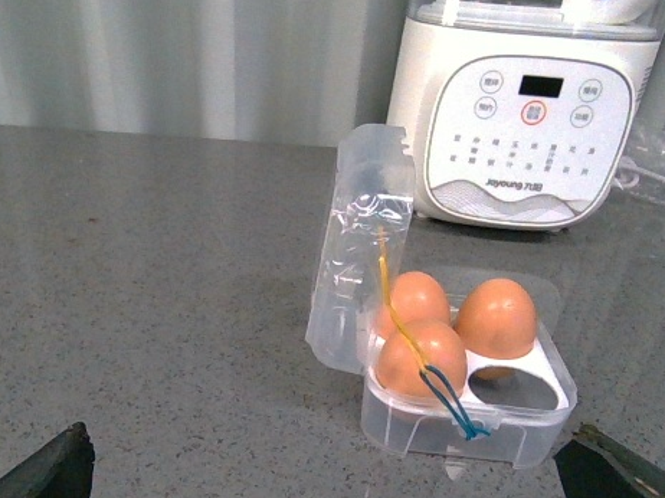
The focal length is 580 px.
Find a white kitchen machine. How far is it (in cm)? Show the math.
Position in the image: (523, 68)
Edge pixels: (392, 100), (638, 100)
Apparent size = 638 - 392 = 246 px
True size: about 19.7 cm
Distance from the camera = focal length * true size / apparent size = 580 * 19.7 / 246 = 46.4 cm
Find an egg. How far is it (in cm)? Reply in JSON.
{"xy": [397, 366], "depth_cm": 27.4}
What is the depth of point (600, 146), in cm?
46.3
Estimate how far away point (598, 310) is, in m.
0.431
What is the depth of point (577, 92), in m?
0.445
